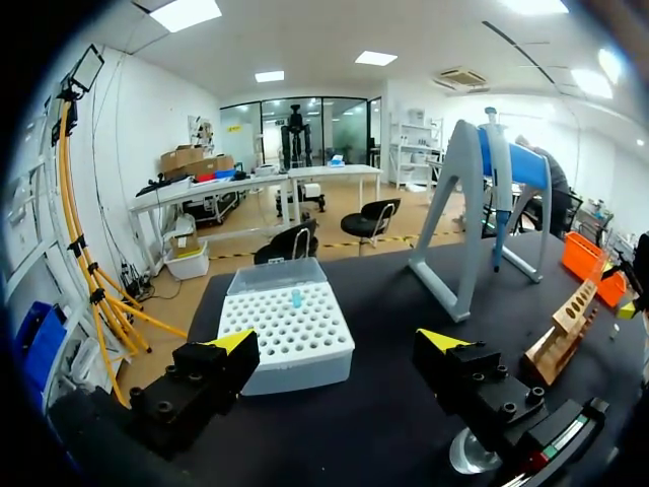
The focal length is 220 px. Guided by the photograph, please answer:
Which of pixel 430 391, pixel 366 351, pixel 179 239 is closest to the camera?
pixel 430 391

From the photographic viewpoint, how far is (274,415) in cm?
16.6

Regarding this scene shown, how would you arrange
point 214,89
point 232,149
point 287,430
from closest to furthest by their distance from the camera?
1. point 287,430
2. point 214,89
3. point 232,149

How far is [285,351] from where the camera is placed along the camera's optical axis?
0.174m

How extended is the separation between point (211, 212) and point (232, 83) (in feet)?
10.518

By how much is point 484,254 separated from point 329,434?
1.650ft

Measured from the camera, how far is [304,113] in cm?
467.5

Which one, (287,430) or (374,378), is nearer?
(287,430)

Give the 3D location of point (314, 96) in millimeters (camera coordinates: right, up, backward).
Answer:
(-526, 4062, -4464)

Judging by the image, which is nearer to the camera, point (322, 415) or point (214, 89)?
point (322, 415)

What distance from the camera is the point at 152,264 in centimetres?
160.1

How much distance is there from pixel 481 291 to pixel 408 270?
15.0 cm

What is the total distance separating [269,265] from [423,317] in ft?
0.835

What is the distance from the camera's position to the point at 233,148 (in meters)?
4.699

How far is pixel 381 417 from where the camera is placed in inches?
6.53

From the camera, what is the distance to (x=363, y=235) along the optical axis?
1.388 meters

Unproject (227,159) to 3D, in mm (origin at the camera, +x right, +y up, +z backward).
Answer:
(-1603, 1408, -2703)

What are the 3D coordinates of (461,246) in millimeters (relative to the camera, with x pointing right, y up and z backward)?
(319, 21, -476)

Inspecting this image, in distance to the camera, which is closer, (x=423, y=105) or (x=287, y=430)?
(x=287, y=430)

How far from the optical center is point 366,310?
303 millimetres

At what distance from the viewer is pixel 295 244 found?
1058mm

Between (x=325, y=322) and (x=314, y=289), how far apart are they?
5.3 centimetres

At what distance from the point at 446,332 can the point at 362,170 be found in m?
1.706
